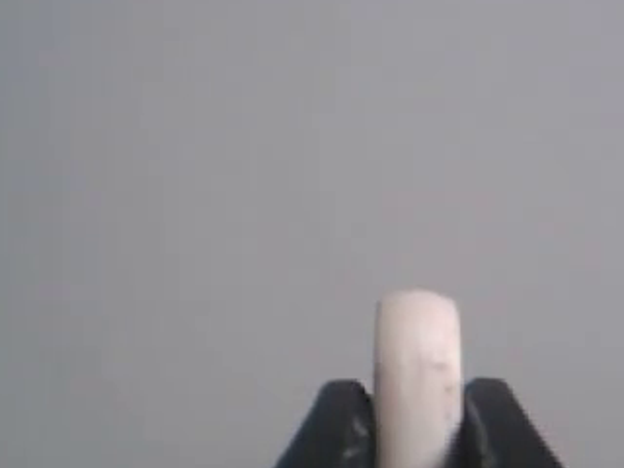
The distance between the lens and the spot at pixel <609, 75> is 0.486 metres.
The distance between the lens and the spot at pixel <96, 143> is 0.636 metres.
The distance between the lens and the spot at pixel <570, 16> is 0.485 metres.
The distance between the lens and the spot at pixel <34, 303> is 0.700 metres.
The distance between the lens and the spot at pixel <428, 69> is 0.526 metres.
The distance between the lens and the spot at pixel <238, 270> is 0.620 metres.
